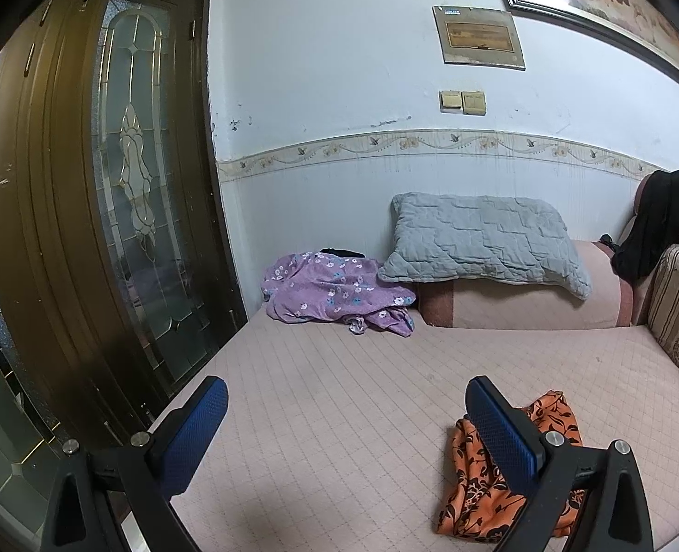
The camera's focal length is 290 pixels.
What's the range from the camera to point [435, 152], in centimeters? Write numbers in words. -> ninety-two centimetres
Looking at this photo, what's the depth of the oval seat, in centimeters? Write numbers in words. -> not in this picture
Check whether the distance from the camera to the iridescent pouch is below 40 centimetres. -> not in this picture
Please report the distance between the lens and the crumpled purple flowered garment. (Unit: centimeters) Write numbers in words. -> eighty-two centimetres
